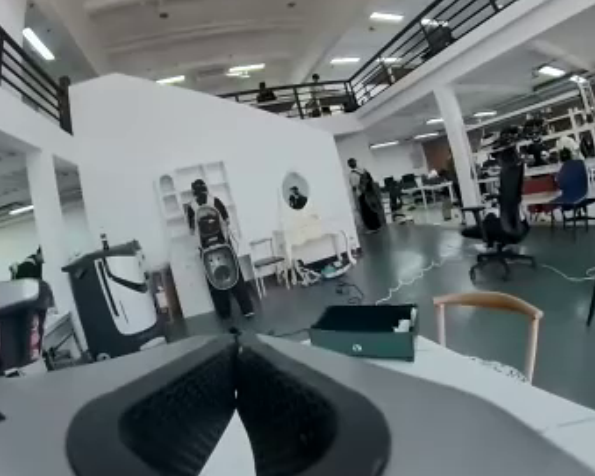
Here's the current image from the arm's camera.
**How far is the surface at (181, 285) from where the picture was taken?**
2.99 m from the camera.

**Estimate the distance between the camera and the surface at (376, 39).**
7.00 m or so.

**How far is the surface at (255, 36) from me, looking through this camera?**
Around 6.11 m.

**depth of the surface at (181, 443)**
The camera is 0.10 m from the surface at (181, 443).

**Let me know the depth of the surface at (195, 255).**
About 3.21 m.

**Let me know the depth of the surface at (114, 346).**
1.98 m.

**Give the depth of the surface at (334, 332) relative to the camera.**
I'd estimate 0.61 m.

